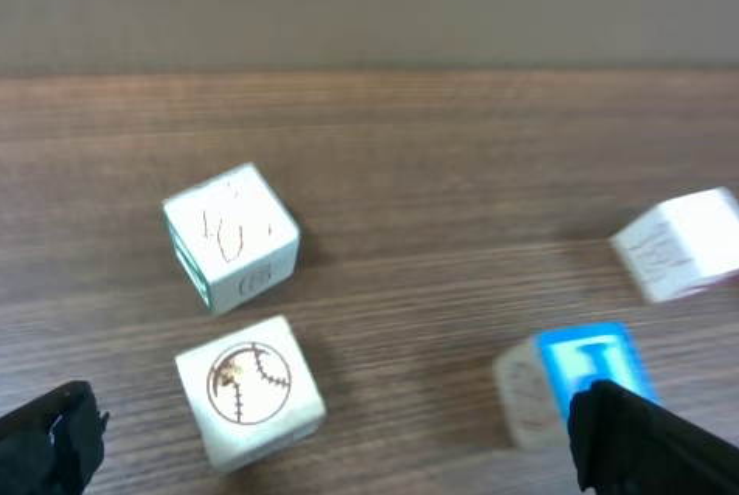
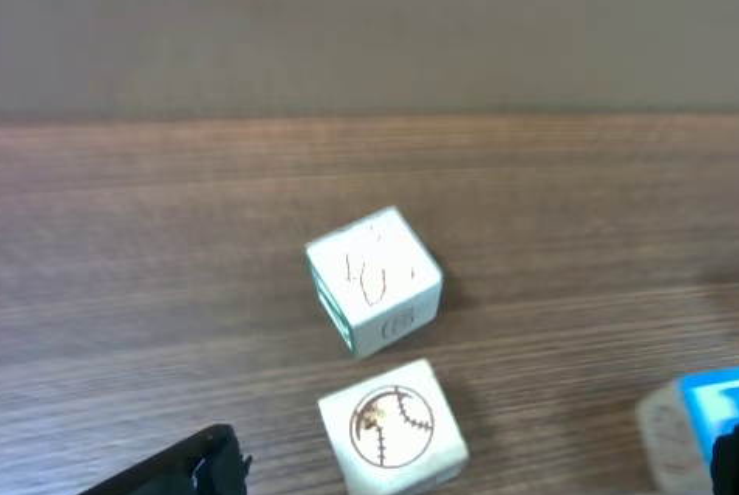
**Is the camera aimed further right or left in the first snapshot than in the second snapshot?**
Right

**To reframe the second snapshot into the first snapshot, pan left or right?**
Right

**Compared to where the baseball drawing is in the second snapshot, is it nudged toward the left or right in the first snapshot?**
Left

